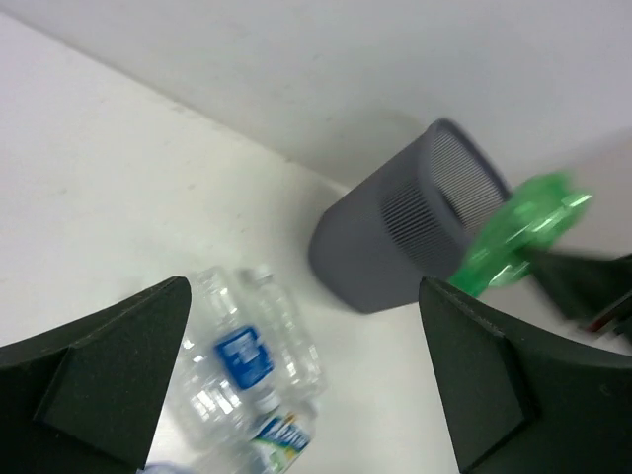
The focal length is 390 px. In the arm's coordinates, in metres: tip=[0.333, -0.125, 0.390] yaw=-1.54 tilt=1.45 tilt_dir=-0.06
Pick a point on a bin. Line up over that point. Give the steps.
Bin: at (395, 237)
Where the gripper would land: (86, 402)
Gap right in the picture ~ 0.316 m
Gap up in the picture ~ 0.239 m
Picture right, in the arm's axes = (cos(yaw), sin(yaw)) = (cos(-1.54), sin(-1.54)) = (0.031, -1.000)
Picture up, in the arm's axes = (-sin(yaw), cos(yaw)) = (1.000, 0.031)
Move = gap right * picture right + gap up * picture up = 0.316 * (0.031, -1.000) + 0.239 * (1.000, 0.031) = (0.249, -0.309) m
New position = tip + move = (0.333, -0.125) + (0.249, -0.309) = (0.582, -0.434) m
Distance to move = sqrt(0.249**2 + (-0.309)**2) = 0.397 m
Lined up before moving (within 0.02 m)? 0.397 >= 0.02, so no
